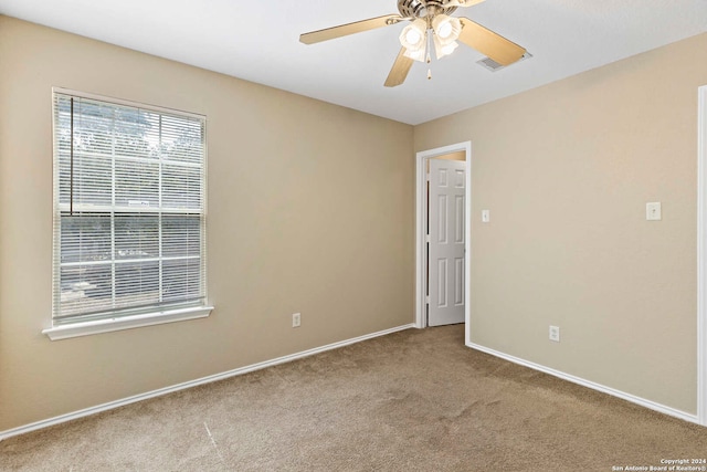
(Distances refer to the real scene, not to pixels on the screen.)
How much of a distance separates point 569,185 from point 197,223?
2.94 m

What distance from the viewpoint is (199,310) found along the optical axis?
271 cm

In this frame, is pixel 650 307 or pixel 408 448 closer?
pixel 408 448

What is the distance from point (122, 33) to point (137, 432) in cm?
246

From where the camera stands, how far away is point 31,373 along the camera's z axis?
2.14 m

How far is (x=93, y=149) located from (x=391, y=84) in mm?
1944

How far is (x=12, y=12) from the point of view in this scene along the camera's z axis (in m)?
2.02

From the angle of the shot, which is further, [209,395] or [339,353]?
[339,353]

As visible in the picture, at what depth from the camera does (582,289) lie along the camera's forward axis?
276 centimetres

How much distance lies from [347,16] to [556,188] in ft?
6.91

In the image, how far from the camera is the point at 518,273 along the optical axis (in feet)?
10.5

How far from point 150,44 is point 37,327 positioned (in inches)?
76.0

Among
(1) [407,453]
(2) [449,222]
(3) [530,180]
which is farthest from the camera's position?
(2) [449,222]

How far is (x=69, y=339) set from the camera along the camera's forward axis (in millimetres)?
2238

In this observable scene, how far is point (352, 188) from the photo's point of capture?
367 centimetres

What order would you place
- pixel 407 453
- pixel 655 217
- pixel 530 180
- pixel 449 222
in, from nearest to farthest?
pixel 407 453 → pixel 655 217 → pixel 530 180 → pixel 449 222

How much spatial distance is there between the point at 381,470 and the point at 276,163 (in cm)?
241

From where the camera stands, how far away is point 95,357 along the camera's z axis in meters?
2.33

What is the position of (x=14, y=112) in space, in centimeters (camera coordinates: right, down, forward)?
(-198, -72, 207)

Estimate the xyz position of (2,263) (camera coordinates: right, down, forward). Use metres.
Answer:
(-2.03, 0.16, 2.05)

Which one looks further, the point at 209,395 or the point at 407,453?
the point at 209,395

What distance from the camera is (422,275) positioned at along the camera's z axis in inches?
164

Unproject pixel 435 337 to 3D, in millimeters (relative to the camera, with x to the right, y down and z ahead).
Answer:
(898, 1109, 3865)
